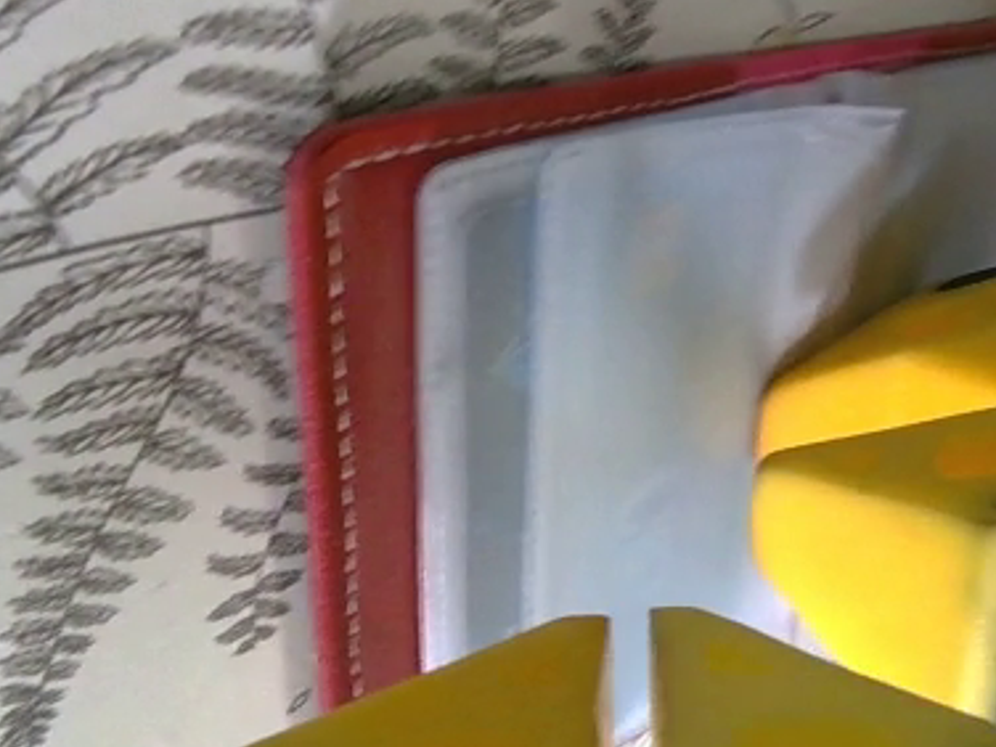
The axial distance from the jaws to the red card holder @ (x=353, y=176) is 0.02 m.
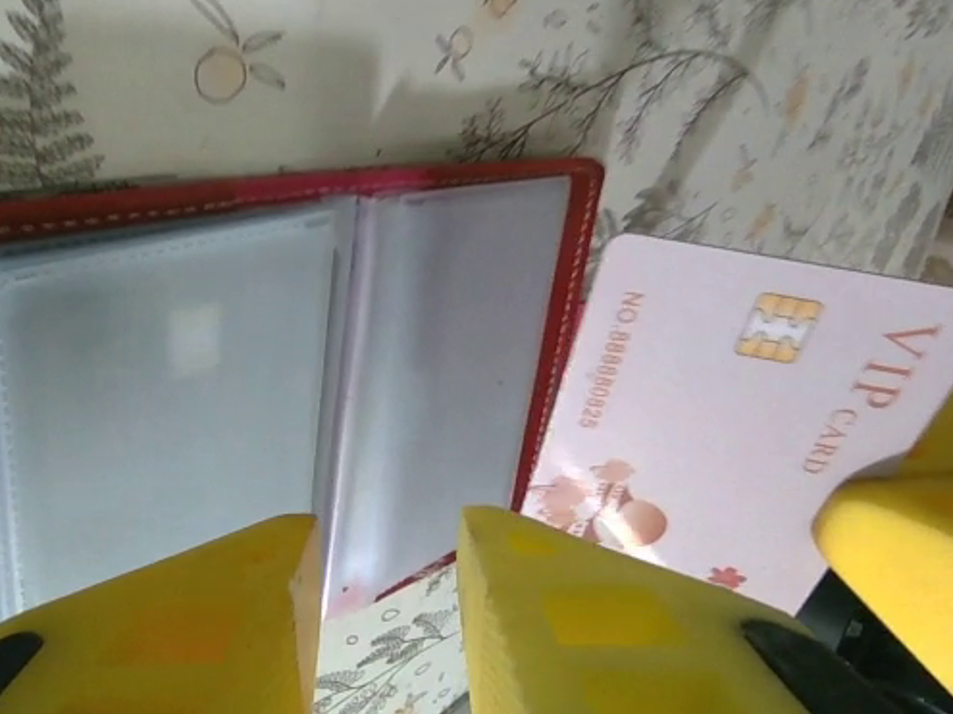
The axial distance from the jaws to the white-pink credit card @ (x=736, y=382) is 0.03 m.
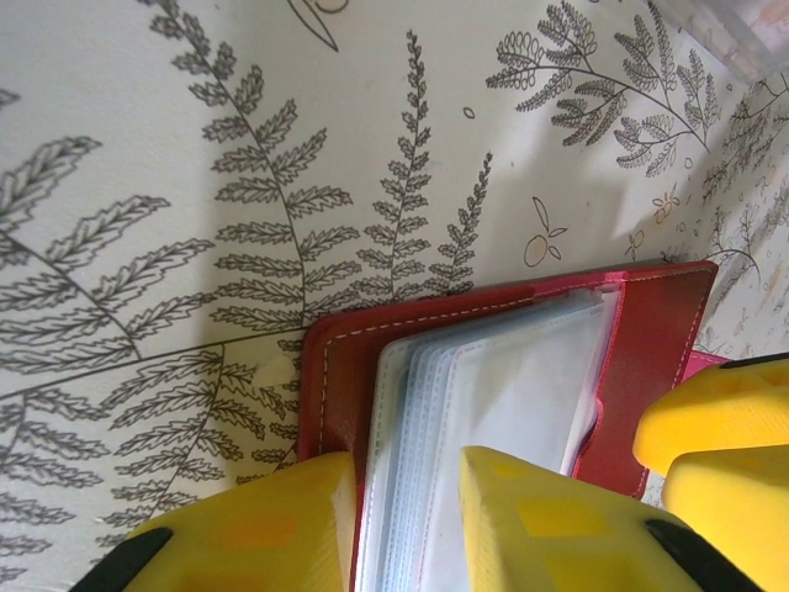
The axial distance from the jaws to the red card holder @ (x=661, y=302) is 0.07 m.
